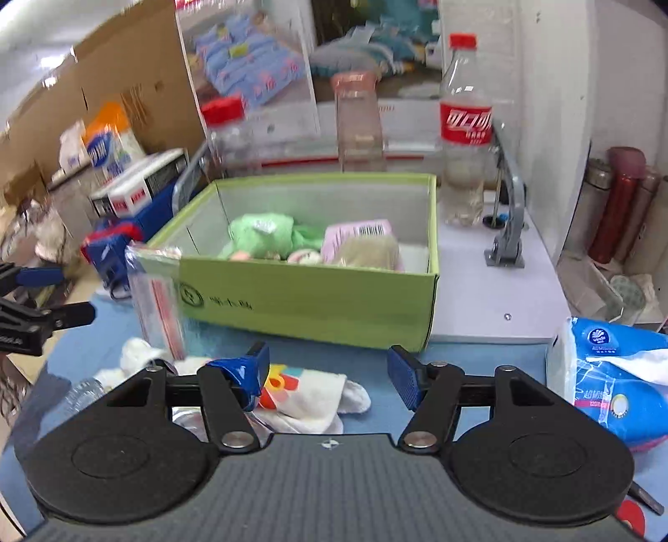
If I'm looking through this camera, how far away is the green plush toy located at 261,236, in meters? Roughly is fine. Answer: 0.34
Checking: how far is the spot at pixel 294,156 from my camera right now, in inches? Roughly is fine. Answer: 17
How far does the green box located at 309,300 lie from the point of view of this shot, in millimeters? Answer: 238
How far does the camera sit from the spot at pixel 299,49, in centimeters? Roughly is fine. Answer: 37
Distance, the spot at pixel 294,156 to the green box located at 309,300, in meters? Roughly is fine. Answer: 0.28
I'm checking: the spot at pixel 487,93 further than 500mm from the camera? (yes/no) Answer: No
